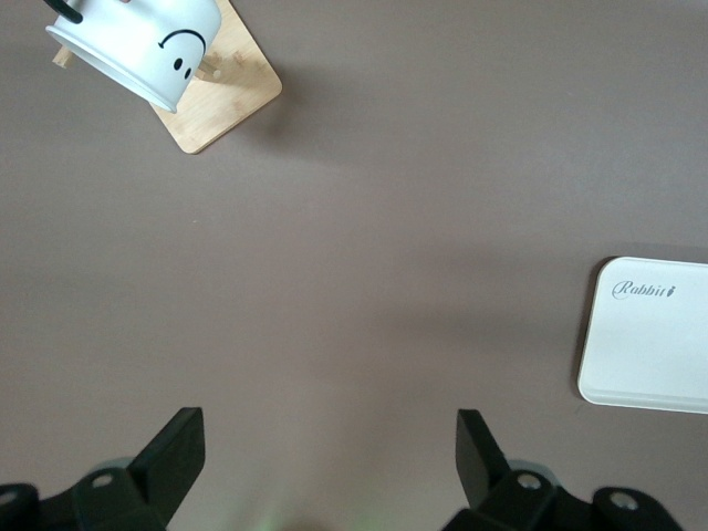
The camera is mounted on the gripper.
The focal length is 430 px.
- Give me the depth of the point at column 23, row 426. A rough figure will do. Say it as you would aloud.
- Sixty-six centimetres
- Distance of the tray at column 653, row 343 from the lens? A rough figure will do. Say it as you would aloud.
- Sixty-one centimetres
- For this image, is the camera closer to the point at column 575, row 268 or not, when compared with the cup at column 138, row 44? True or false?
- False
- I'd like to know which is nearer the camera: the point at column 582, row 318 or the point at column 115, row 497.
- The point at column 115, row 497
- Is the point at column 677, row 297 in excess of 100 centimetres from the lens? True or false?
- False
